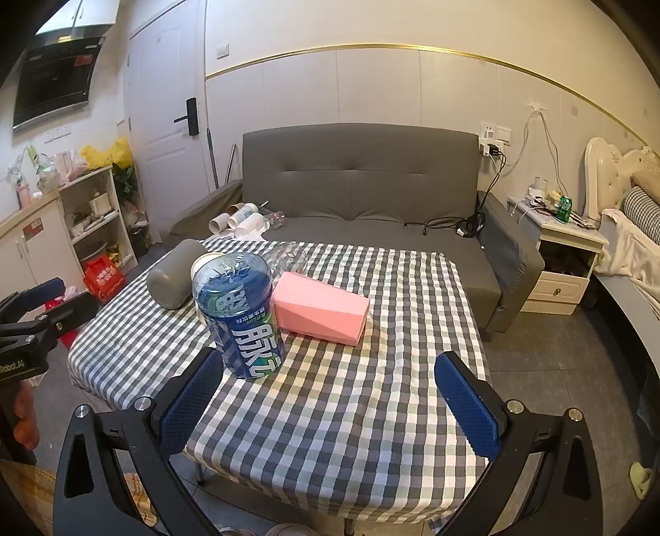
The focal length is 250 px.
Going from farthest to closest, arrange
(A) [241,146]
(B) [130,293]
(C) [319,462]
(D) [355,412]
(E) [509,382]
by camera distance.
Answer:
(A) [241,146]
(E) [509,382]
(B) [130,293]
(D) [355,412]
(C) [319,462]

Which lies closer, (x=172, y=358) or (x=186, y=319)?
(x=172, y=358)

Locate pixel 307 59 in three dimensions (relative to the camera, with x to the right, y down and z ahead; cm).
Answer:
(-10.9, -107.0, 91.0)

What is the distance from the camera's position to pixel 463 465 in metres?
0.143

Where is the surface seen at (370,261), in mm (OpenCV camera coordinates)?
(65, -25, 405)

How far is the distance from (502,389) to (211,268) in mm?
944

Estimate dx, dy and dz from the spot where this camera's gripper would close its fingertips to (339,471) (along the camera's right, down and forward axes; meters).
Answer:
(0.006, 0.112, 0.024)

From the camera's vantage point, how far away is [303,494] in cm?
13.9

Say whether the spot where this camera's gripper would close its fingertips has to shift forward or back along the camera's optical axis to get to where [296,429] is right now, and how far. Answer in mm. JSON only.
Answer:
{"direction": "forward", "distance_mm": 59}

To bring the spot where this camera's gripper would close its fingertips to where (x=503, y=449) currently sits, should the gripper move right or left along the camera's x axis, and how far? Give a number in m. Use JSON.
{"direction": "right", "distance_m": 0.044}

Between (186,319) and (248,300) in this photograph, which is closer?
(248,300)

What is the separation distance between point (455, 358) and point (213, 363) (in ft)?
0.330

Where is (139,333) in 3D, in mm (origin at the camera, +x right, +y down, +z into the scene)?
(-269, 80, 280)

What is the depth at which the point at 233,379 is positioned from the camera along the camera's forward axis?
23.2 cm

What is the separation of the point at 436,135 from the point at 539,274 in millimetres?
719

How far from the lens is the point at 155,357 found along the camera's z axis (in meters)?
0.249

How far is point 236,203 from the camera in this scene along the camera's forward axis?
1.246 m

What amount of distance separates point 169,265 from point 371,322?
0.287 metres

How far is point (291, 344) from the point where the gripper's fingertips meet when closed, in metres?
0.155

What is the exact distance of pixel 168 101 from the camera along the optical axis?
3.738ft

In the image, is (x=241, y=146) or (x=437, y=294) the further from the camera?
(x=241, y=146)

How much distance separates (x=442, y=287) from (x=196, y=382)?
345 millimetres

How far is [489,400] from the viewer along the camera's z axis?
0.065m

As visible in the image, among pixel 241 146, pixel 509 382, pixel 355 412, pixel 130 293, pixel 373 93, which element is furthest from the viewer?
pixel 241 146

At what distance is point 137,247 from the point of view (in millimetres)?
1662

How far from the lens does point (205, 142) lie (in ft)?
4.167

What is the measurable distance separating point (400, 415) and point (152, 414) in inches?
7.79
